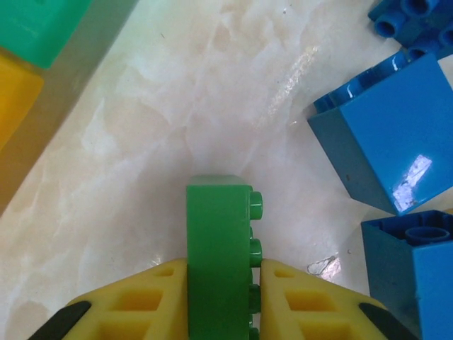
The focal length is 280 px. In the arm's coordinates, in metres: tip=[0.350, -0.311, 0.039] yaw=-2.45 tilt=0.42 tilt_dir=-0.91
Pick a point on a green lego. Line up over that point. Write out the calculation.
Green lego: pixel (218, 241)
Spot straight below the gripper: (224, 274)
Offset right in the picture: about -0.002 m
Offset up in the picture: about 0.013 m
Picture right, in the arm's axes = (cos(yaw), sin(yaw)) = (cos(-2.45), sin(-2.45)) = (-0.770, -0.638)
Picture up, in the arm's axes = (-sin(yaw), cos(yaw)) = (0.638, -0.770)
Move = offset right * picture right + offset up * picture up = -0.002 * (-0.770, -0.638) + 0.013 * (0.638, -0.770) = (0.010, -0.009) m
New position = tip + move = (0.350, -0.311) + (0.010, -0.009) = (0.360, -0.320) m
Distance to move = sqrt(0.010^2 + (-0.009)^2) = 0.013 m
Lined up already (within 0.02 m)? 0.013 < 0.02, so yes
